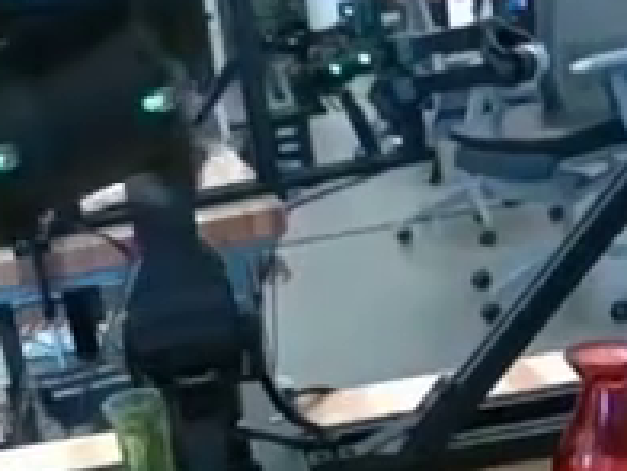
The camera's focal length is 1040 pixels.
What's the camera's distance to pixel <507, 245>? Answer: 4.221 m
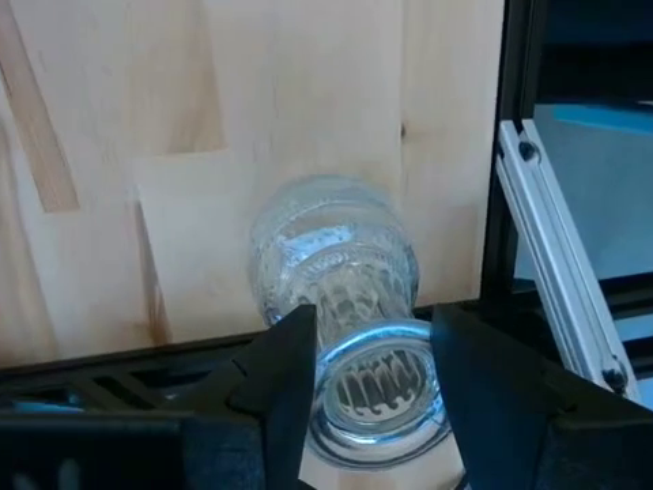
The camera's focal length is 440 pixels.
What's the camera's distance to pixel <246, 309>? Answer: 0.250 m
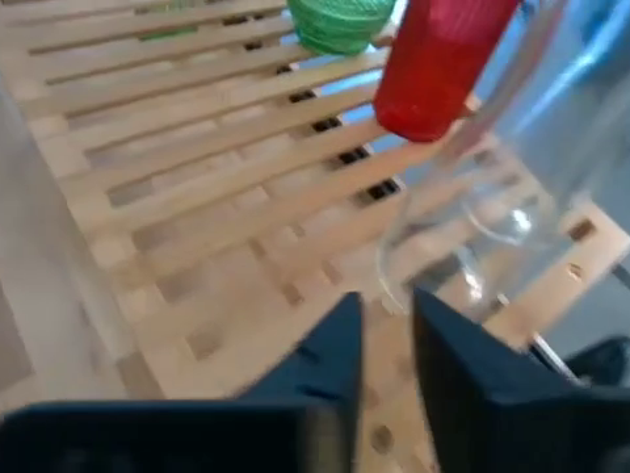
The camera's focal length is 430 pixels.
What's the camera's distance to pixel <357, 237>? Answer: 0.206 m
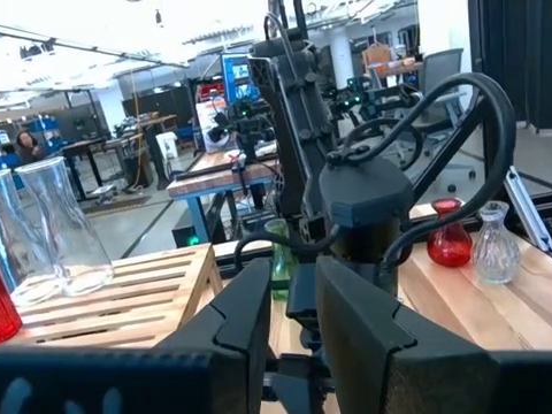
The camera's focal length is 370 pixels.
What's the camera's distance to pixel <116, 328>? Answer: 0.315 m
